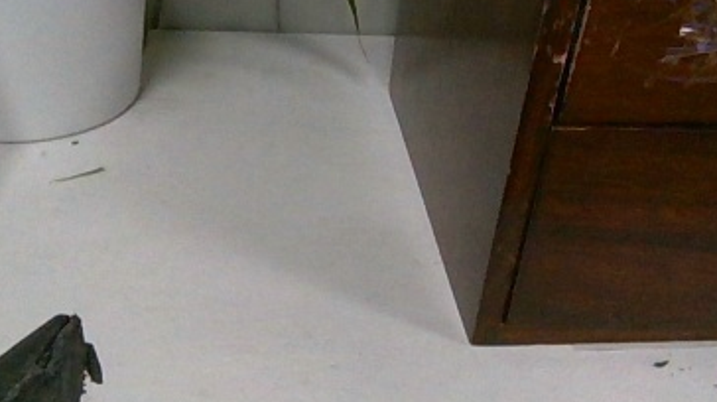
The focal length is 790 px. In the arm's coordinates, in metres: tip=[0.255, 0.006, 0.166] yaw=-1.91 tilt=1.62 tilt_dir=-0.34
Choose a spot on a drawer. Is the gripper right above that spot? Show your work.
Drawer: at (670, 233)
Spot straight below the gripper: below the picture
Error right in the picture ≈ 0.126 m
Error up in the picture ≈ 0.184 m
Picture right, in the arm's axes = (cos(yaw), sin(yaw)) = (cos(-1.91), sin(-1.91)) = (-0.333, -0.943)
Picture up, in the arm's axes = (-sin(yaw), cos(yaw)) = (0.943, -0.333)
Move = error right × picture right + error up × picture up = 0.126 × (-0.333, -0.943) + 0.184 × (0.943, -0.333) = (0.132, -0.180) m
New position = tip + move = (0.255, 0.006) + (0.132, -0.180) = (0.387, -0.174) m
Length of the move = √(0.132² + (-0.180)²) = 0.223 m
Lined up (within 0.02 m)? 0.223 ≥ 0.02, so no
